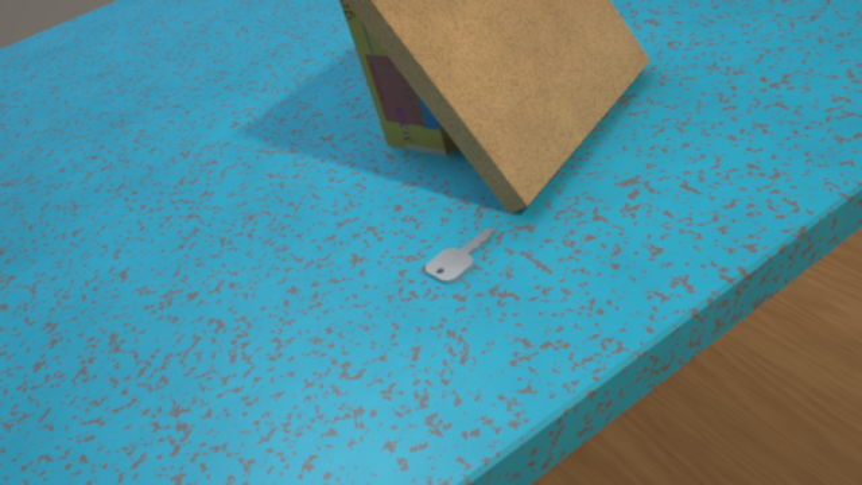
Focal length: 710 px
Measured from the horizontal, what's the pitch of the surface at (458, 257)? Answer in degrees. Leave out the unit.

1

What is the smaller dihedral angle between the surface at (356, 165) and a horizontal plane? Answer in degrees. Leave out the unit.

0

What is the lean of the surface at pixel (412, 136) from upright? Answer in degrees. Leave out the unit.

0

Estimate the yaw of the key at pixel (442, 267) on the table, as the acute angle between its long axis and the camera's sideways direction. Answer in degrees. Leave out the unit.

43

